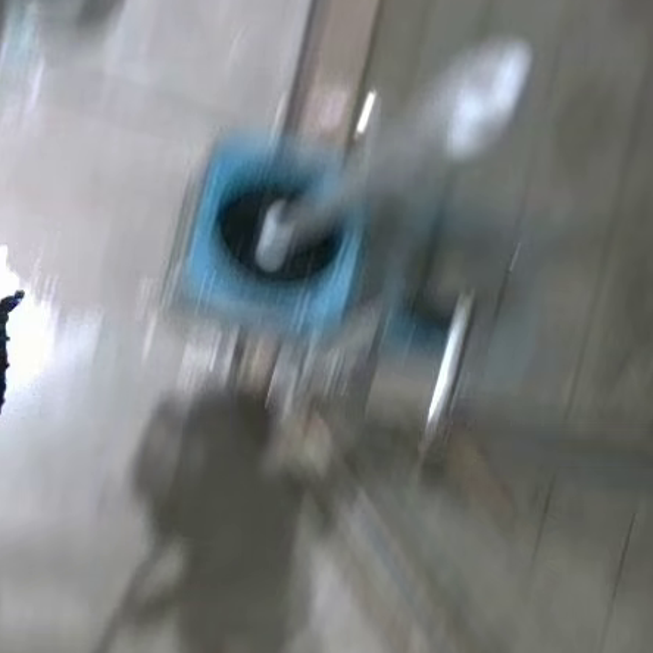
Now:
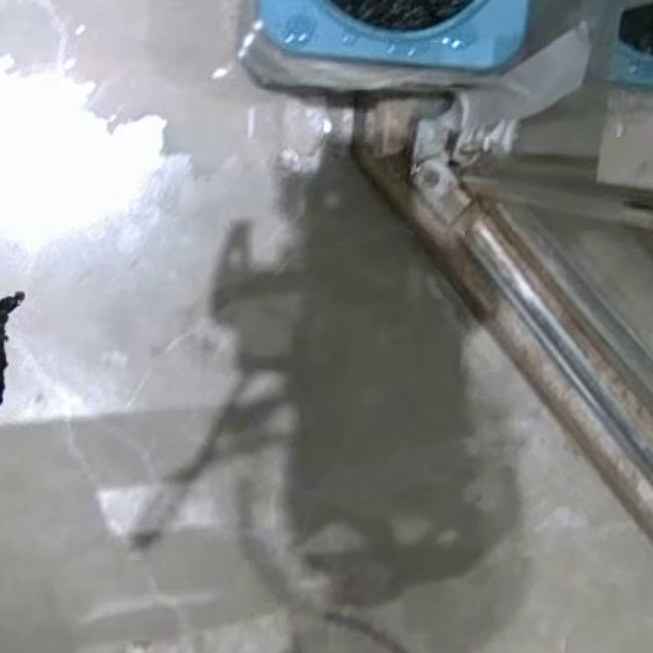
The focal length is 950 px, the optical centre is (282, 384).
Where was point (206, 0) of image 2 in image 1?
[147, 247]
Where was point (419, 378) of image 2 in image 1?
[262, 536]
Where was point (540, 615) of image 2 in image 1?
out of view
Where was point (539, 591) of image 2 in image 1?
out of view
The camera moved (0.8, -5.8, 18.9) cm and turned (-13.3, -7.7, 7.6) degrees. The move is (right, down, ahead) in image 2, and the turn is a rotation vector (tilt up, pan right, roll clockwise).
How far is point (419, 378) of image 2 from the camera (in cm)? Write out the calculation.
In image 1: (262, 536)
Lens distortion: small
Corrected for the turn = (262, 536) rotated by (13.3, 7.7, -7.6) degrees = (396, 307)
Parallax in y = 307 − 378 = -71 px
Pixels from centre = 307 − 384 = -77 px
Depth = (focal length × move down − pixels from centre × move ahead) ÷ parallax = (950 × (-5.8) − (-77) × 18.9) ÷ (-71) = (-5510 − (-1455.3)) ÷ (-71) = -4054.7 ÷ (-71) = 57.1 cm
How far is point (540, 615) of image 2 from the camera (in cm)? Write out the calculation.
In image 1: out of view, so can't triangulate
Depth ≈ 60.4 cm
